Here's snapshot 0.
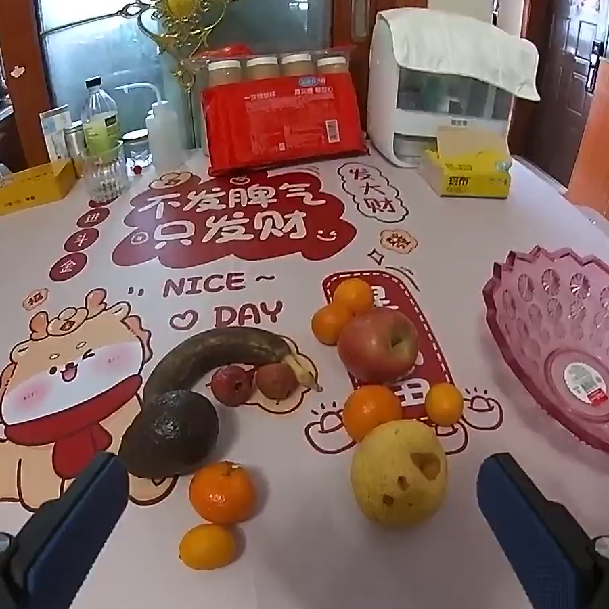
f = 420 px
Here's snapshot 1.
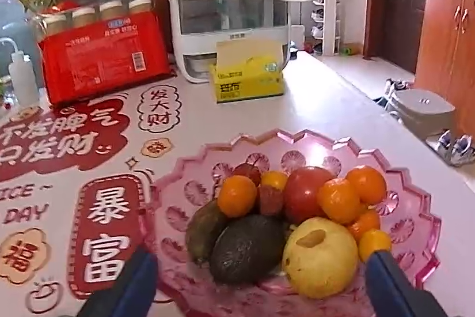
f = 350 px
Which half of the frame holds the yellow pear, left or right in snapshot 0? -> Right
